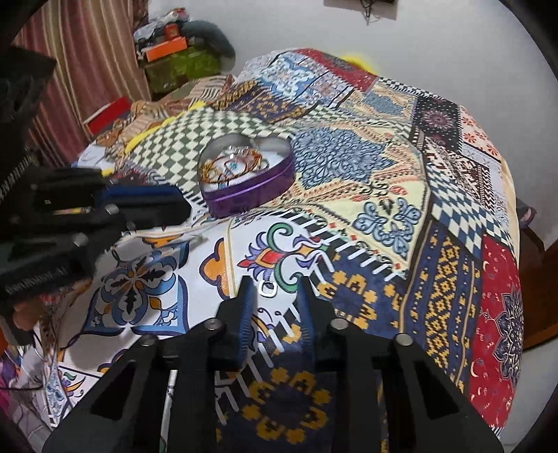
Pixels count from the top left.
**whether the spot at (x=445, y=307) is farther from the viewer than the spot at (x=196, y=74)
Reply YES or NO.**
NO

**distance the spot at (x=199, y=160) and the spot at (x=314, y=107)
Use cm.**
31 cm

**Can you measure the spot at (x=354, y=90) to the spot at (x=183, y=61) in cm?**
128 cm

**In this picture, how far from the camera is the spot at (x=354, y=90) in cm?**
45 cm

